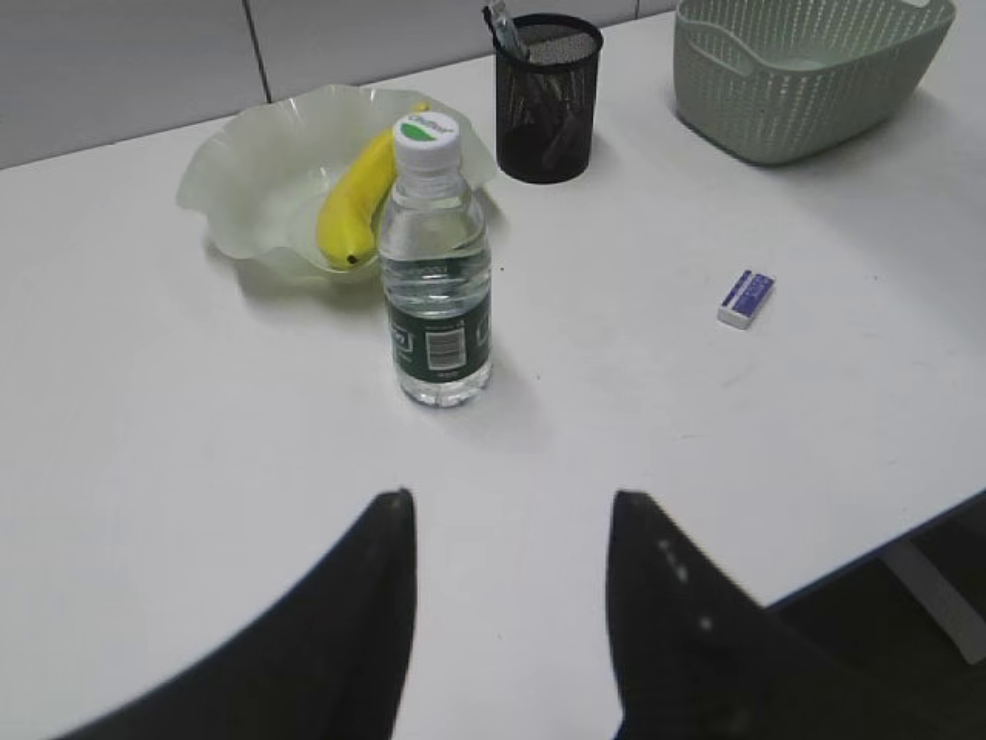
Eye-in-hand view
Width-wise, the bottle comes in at 0.05 meters.
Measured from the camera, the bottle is 0.37 meters away.
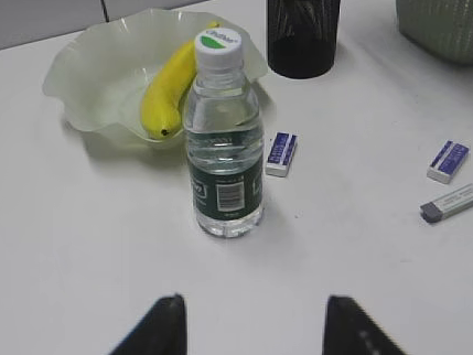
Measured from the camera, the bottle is 0.37 meters away.
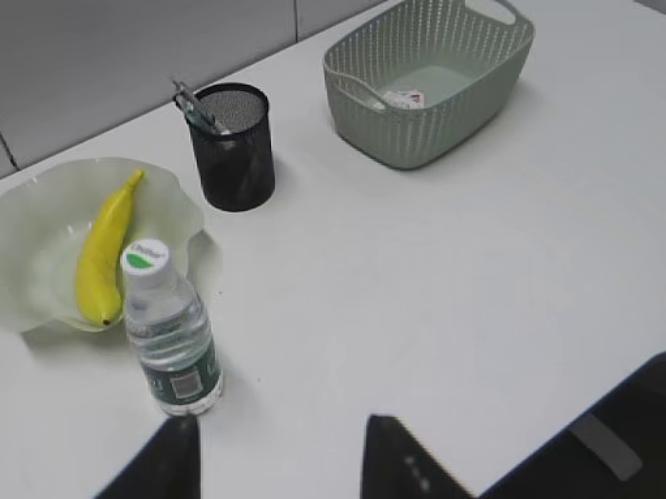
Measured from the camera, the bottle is 0.42 meters away.
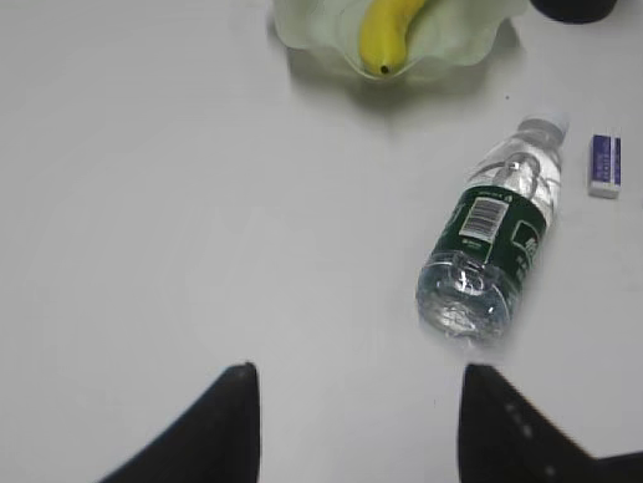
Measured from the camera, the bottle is 0.35 meters away.
